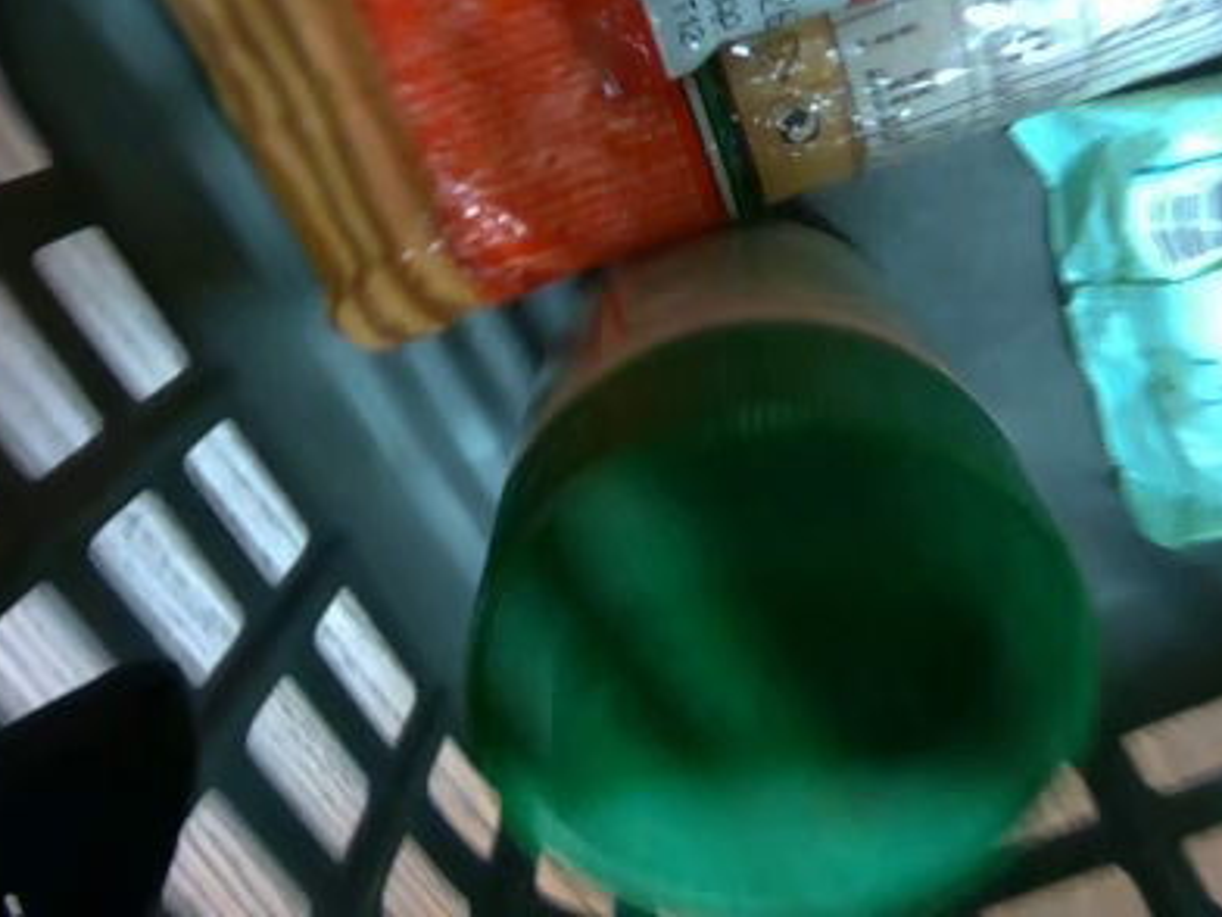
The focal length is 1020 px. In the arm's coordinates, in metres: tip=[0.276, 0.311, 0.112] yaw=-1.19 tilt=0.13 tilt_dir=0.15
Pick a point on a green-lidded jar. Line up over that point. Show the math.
Green-lidded jar: pixel (780, 703)
Where the gripper would land: (695, 717)
Gap right in the image ≈ 0.008 m
Gap up in the image ≈ 0.001 m
Image right, in the arm's axes = (cos(yaw), sin(yaw)) = (cos(-1.19), sin(-1.19)) = (0.372, -0.928)
Image up, in the arm's axes = (-sin(yaw), cos(yaw)) = (0.928, 0.372)
Move = gap right · image right + gap up · image up = 0.008 · (0.372, -0.928) + 0.001 · (0.928, 0.372) = (0.004, -0.007) m
New position = tip + move = (0.276, 0.311) + (0.004, -0.007) = (0.280, 0.304) m
Length of the move = √(0.004² + (-0.007)²) = 0.008 m
Lined up already (within 0.02 m)? 0.008 < 0.02, so yes
